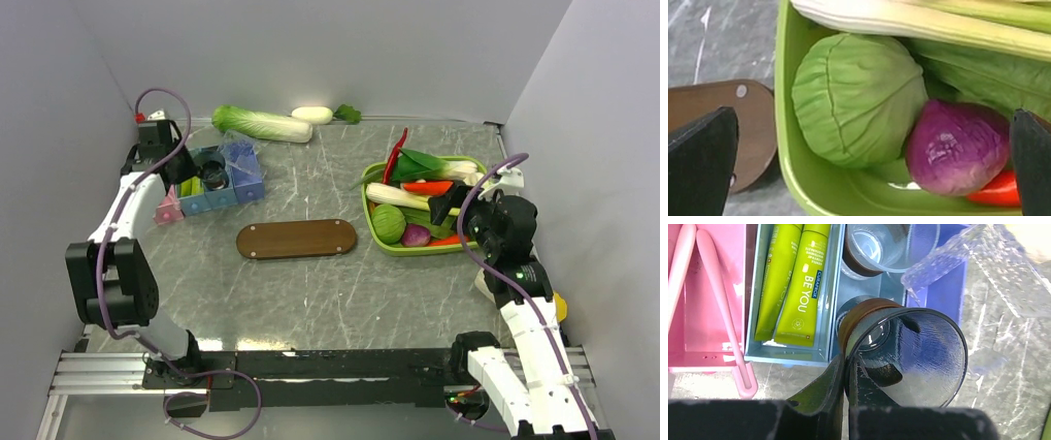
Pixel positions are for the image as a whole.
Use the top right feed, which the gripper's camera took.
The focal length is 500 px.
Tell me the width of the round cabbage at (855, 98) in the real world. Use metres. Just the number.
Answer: 0.094
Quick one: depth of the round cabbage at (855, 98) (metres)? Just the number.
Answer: 0.324
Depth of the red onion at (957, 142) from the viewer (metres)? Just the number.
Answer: 0.314
